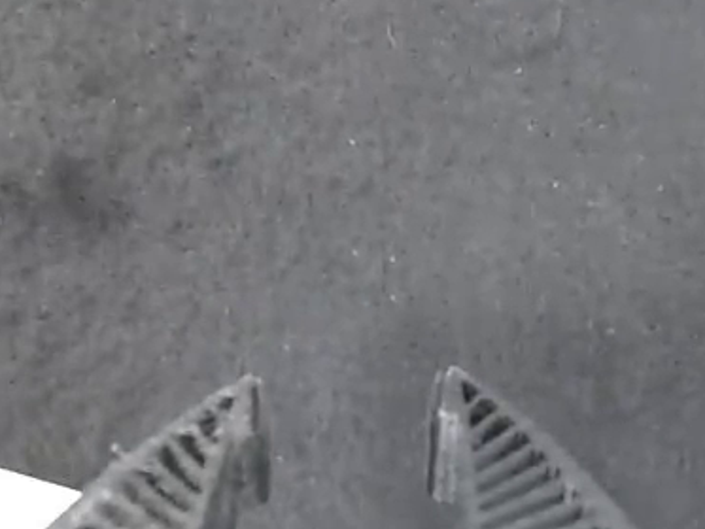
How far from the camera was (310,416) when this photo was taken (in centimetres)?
15.6

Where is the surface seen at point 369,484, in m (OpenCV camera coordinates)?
(0.003, 0.039, 0.152)

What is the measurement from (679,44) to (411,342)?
78mm

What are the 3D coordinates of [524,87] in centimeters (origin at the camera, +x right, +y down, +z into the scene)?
(3.3, -3.4, 16.8)

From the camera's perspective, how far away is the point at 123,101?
0.173 metres

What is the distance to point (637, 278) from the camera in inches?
6.20

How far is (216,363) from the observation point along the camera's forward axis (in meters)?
0.159

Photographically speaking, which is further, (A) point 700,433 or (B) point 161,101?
(B) point 161,101

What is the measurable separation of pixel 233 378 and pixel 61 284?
3.9cm

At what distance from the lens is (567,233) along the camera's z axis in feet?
0.526

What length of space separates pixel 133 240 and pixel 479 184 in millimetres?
67

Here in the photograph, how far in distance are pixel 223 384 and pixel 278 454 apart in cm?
1.7

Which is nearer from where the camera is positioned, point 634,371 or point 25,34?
point 634,371

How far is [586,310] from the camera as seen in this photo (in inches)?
6.16

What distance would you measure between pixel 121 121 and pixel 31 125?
1.9 cm

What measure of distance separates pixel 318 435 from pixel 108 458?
1.54 inches

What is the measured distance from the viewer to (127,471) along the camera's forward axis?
10.6cm

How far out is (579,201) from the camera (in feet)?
0.530

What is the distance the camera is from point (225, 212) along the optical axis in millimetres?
166

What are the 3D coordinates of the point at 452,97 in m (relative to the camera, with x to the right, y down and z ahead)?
(0.019, -0.032, 0.168)
